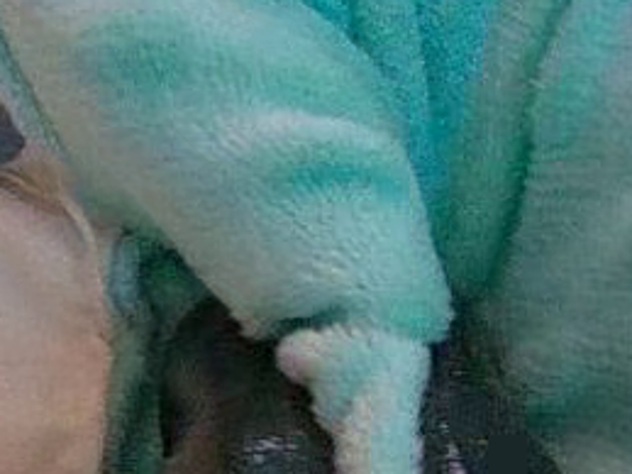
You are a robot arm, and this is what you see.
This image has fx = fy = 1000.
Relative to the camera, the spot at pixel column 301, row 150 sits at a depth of 7.8 cm.
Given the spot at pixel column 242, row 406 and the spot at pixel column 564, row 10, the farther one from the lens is the spot at pixel column 564, row 10.
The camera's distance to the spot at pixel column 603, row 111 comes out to 8.8 cm.
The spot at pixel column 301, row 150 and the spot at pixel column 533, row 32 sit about 2.8 cm from each other.
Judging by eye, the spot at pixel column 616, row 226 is 8.5 cm from the camera.
